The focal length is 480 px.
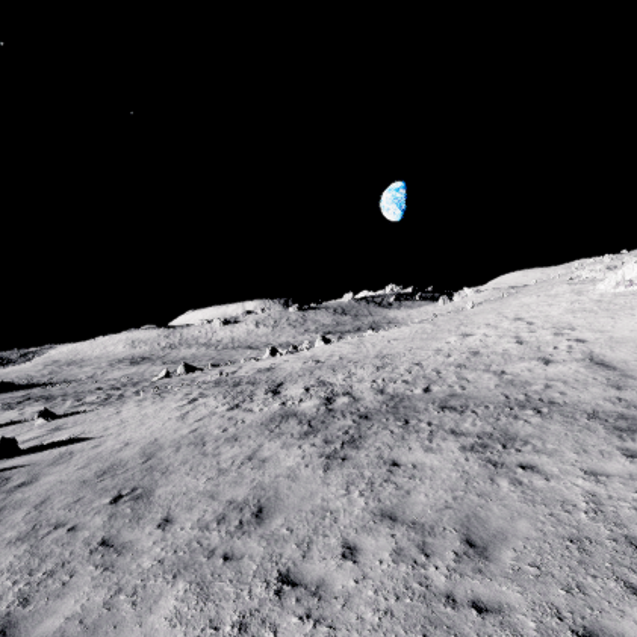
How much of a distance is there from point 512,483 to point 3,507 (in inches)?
457

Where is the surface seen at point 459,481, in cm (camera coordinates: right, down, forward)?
(280, 320, 961)

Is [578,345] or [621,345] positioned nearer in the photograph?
[621,345]

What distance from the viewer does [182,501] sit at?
1107cm

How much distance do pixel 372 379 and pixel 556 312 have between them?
11502mm

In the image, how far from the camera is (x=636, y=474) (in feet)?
28.0

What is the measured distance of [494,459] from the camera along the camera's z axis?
1033 centimetres

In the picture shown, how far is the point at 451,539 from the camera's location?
777 centimetres

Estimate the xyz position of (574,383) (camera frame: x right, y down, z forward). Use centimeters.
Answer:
(762, 193, 1401)

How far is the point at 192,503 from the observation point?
428 inches

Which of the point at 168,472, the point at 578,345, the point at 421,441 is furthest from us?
the point at 578,345

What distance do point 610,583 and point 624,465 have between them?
134 inches

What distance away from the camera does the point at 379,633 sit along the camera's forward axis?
614 cm

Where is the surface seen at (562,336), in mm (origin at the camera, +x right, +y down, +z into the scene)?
(10536, 784, 20216)

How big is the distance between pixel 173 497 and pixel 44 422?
21.1 metres

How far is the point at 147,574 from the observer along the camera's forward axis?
8312 millimetres

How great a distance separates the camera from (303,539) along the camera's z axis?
858cm

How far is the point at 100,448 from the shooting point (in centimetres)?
1711

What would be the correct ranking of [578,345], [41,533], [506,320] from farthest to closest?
[506,320] > [578,345] > [41,533]

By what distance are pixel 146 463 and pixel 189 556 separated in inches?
249

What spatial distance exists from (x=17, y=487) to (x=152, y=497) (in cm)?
481

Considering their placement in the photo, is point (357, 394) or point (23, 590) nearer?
point (23, 590)

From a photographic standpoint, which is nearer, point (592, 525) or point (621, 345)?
point (592, 525)
